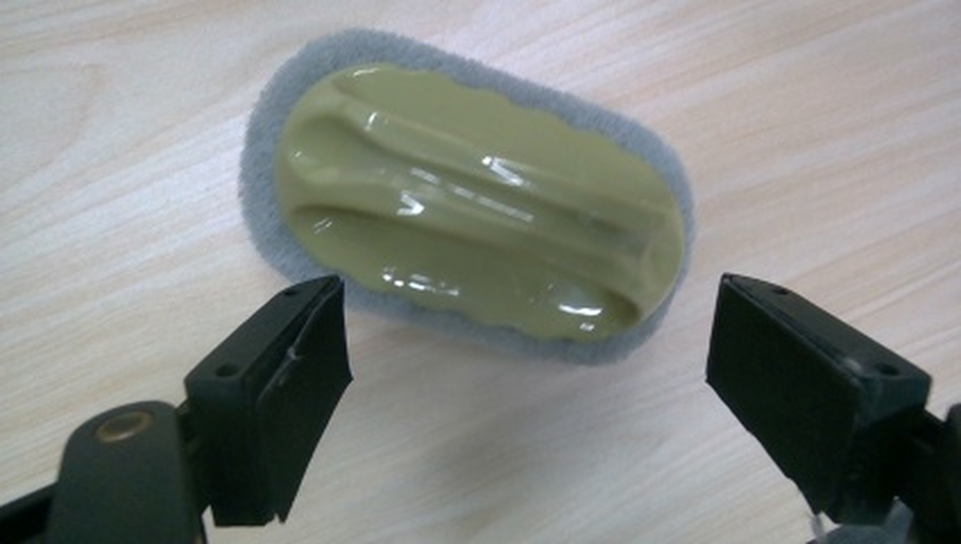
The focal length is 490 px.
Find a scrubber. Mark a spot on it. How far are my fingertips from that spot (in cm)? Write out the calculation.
Where the fingertips would meet: at (522, 304), depth ≈ 11.4 cm
Scrubber: at (445, 184), depth ≈ 13.1 cm
Ahead = object depth − fingertip depth = 13.1 − 11.4 = 1.7 cm
Right of the fingertips ≈ -1.9 cm
Down from the fingertips ≈ -3.1 cm
Straight-line distance = √(ahead² + right² + down²) = √(1.7² + (-1.9)² + (-3.1)²) = 4.0 cm
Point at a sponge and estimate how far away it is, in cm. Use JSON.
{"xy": [354, 48], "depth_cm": 15.4}
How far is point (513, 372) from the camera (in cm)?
17.6
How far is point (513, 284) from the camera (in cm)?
14.3
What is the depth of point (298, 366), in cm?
7.7
